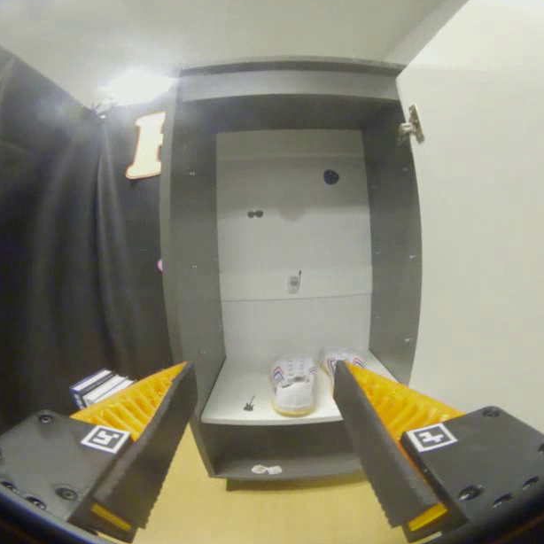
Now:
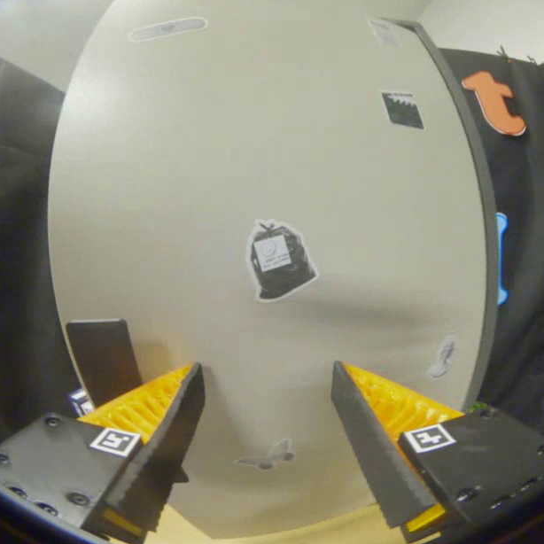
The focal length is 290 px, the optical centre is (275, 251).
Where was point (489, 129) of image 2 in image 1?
hidden
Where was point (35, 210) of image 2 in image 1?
[37, 210]
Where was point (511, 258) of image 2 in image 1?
hidden
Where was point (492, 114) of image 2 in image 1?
hidden
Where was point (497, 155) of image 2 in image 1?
hidden
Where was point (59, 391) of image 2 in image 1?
[55, 384]
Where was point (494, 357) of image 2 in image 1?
hidden
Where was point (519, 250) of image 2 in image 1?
hidden
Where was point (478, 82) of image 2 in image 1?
hidden
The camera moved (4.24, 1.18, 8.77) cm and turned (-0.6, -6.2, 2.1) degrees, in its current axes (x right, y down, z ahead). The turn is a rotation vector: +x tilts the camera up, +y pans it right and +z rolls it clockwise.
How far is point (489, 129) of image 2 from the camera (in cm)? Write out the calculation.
In image 1: hidden, so can't triangulate
Depth ≈ 60.3 cm
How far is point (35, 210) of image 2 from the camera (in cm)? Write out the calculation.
In image 1: (37, 210)
Lens distortion: too large to triangulate
Depth ≈ 55.8 cm
